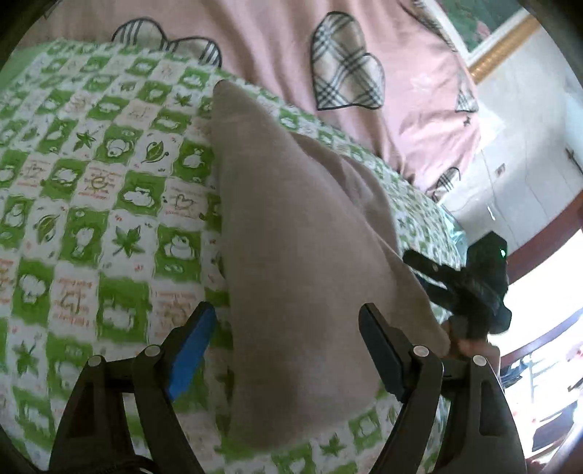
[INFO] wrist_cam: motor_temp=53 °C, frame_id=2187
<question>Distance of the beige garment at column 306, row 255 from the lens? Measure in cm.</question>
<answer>14.8</answer>
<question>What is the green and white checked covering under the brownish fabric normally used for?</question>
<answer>It is normally used to cover and protect a table.</answer>
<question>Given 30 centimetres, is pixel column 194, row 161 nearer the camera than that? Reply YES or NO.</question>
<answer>YES</answer>
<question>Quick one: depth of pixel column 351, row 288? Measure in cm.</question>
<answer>16.5</answer>
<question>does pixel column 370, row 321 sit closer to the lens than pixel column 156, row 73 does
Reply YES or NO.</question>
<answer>YES</answer>
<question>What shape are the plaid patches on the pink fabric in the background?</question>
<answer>Heart-shaped</answer>
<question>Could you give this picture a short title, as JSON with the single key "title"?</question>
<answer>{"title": "Gripper Reaching Toward a Taupe Cloth"}</answer>
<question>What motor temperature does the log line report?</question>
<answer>The log line reports a motor temperature of 53 °C.</answer>
